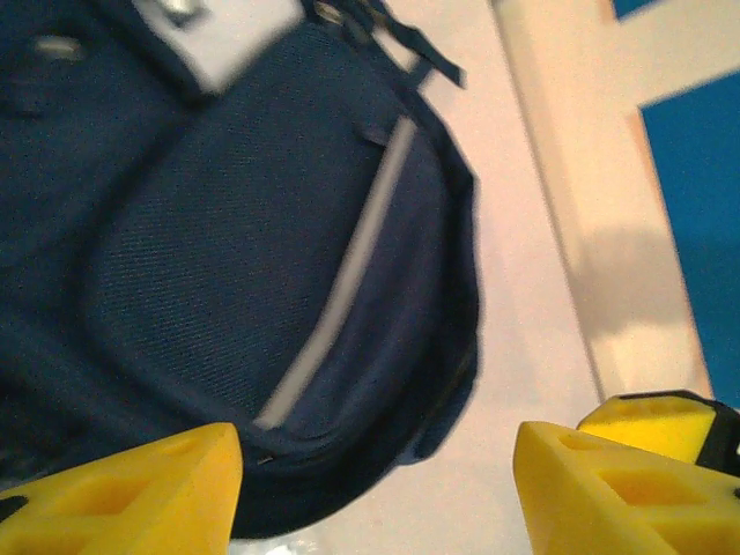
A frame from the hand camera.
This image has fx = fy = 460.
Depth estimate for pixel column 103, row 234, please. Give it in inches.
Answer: 6.9 inches.
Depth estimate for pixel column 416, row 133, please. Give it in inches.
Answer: 12.6 inches.
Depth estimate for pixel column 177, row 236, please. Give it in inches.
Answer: 7.7 inches.
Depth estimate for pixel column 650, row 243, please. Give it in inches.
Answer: 23.9 inches.
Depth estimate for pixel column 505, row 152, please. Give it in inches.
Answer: 22.4 inches.
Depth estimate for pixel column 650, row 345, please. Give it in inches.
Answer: 25.1 inches.
